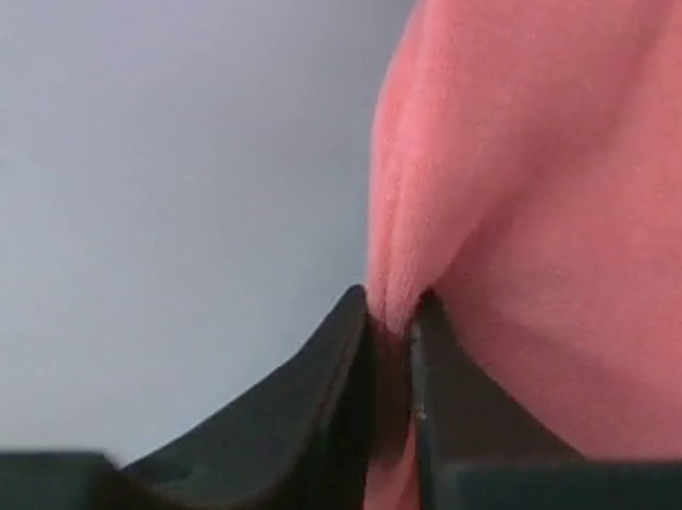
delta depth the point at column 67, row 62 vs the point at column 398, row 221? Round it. Just about 1 inch.
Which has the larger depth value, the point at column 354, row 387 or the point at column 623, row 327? The point at column 623, row 327 is deeper.
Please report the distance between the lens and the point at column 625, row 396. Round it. It's about 6 inches away.
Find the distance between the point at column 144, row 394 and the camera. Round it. Estimated at 7 inches.
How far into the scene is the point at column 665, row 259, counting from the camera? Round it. About 5 inches.
